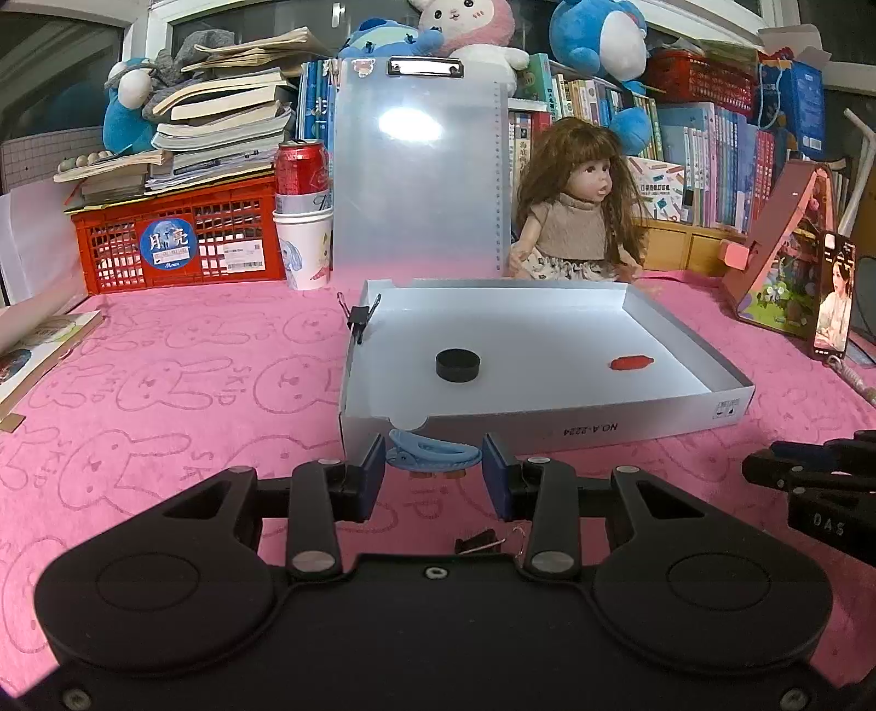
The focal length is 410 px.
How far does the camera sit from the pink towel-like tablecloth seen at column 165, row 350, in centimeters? 33.8 cm.
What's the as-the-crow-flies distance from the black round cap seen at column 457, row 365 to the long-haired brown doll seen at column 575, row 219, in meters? I'd say 0.300 m.
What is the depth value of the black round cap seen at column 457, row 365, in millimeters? 308 mm, roughly.
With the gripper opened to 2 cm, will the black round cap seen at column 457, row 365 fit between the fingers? no
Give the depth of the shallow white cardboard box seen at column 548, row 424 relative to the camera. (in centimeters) Roughly 22.8 cm.
